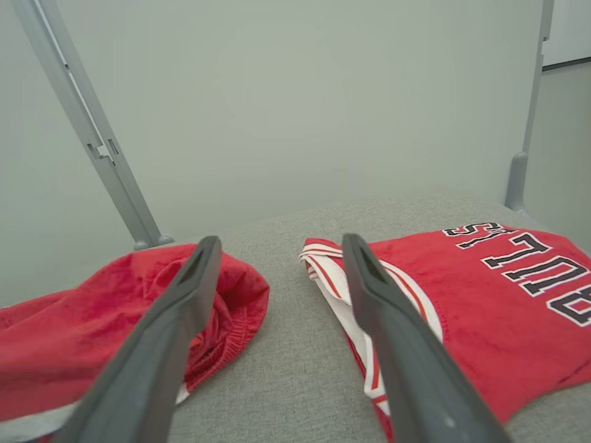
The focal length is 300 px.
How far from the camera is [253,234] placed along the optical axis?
0.443 m

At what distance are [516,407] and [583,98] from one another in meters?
3.283

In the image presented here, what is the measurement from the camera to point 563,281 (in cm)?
24.0

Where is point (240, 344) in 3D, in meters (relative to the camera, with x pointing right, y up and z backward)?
(-0.044, -0.100, -0.244)

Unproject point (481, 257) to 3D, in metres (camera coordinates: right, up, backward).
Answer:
(0.160, -0.031, -0.273)

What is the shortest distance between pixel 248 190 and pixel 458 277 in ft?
1.845

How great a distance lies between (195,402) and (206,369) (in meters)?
0.025

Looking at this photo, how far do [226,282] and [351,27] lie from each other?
0.611 m

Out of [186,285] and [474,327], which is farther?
[474,327]

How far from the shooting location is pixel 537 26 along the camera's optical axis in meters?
0.674

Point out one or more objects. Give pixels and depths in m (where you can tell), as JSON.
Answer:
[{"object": "jersey", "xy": [492, 296], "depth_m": 0.238}, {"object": "garment", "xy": [61, 344]}]

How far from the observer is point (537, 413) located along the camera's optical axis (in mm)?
192

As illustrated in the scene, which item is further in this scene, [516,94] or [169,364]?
[516,94]

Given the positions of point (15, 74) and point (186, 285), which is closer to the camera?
point (186, 285)

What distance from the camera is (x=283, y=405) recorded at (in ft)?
0.703

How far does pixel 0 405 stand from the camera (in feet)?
0.576

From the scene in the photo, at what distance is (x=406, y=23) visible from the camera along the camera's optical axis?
0.633 metres

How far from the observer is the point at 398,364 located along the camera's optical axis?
0.071m
